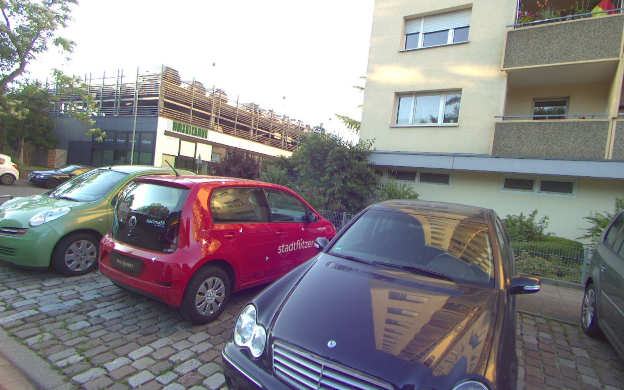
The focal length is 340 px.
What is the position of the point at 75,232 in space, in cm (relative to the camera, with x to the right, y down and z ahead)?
(-329, 51, 474)

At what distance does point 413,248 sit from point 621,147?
29.4 ft

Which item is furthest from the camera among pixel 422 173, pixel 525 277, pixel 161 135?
pixel 161 135

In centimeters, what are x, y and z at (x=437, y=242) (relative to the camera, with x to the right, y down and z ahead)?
(165, 61, 447)

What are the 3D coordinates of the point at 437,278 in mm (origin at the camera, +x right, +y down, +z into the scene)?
(1623, 1037, 4356)

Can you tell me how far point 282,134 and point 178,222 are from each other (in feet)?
125

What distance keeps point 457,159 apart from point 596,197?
386 cm

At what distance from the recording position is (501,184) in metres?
11.0

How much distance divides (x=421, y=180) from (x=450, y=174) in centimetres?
105

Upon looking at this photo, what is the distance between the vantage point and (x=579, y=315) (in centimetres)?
477

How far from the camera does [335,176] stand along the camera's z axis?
39.4ft

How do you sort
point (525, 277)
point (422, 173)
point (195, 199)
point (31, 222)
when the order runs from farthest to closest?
1. point (422, 173)
2. point (31, 222)
3. point (195, 199)
4. point (525, 277)

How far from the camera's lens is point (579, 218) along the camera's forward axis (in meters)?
9.86

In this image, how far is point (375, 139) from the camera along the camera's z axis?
13031 millimetres

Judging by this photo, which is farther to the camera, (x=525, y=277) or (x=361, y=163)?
(x=361, y=163)

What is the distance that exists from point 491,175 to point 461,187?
983mm

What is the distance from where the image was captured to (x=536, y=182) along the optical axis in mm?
10564

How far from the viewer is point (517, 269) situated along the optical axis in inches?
126

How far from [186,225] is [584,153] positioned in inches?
428

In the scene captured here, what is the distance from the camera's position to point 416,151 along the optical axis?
12.5 meters

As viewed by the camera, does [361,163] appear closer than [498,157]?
No

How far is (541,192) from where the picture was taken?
10.4m
